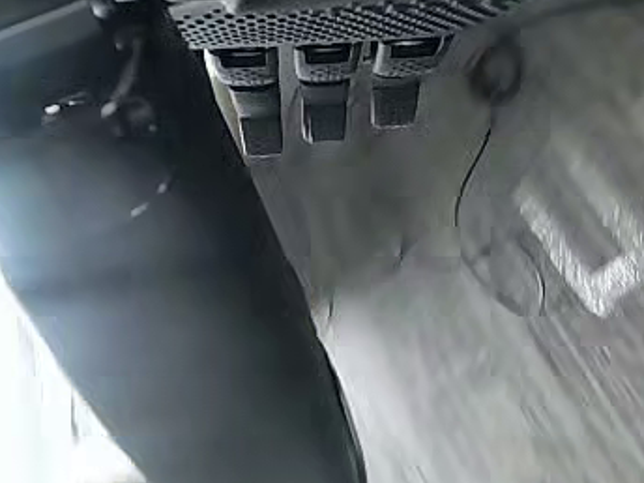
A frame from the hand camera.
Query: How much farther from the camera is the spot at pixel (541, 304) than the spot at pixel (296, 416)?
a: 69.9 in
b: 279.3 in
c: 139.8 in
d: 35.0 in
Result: d: 35.0 in
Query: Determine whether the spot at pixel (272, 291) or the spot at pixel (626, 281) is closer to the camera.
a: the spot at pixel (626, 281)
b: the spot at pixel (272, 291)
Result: b: the spot at pixel (272, 291)
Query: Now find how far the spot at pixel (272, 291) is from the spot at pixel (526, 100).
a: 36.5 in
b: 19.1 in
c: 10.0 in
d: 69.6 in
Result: a: 36.5 in
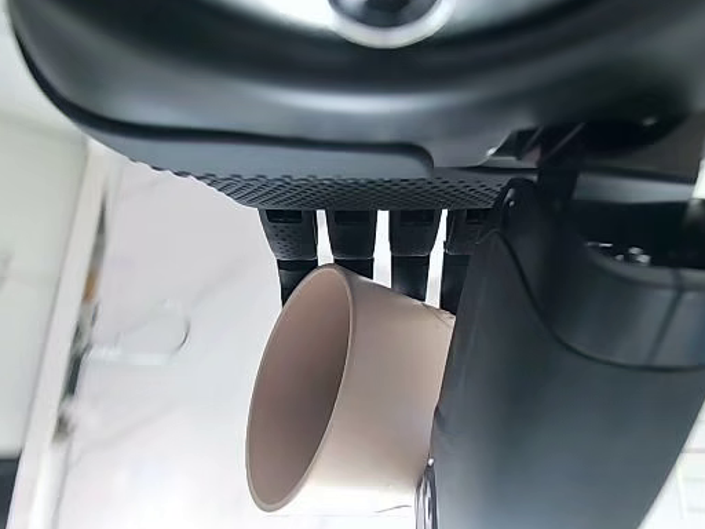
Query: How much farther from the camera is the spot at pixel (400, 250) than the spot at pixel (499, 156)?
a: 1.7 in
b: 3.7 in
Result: b: 3.7 in
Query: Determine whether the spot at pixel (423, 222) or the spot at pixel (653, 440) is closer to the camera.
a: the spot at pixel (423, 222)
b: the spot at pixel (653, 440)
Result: b: the spot at pixel (653, 440)
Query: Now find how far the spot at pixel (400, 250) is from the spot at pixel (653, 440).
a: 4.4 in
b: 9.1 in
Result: a: 4.4 in
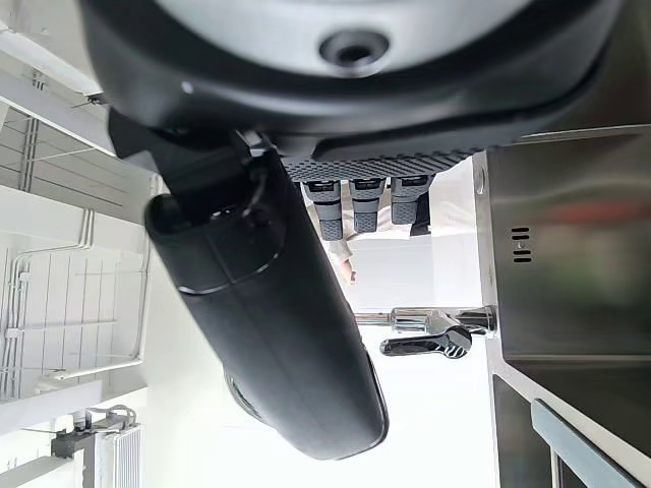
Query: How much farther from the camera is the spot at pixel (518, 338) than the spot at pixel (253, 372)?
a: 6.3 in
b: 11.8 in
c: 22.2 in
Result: b: 11.8 in
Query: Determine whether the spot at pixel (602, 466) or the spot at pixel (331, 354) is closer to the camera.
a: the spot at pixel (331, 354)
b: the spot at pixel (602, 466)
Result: a: the spot at pixel (331, 354)
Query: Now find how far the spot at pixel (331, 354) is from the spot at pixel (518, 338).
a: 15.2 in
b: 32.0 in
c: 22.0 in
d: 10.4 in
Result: a: 15.2 in
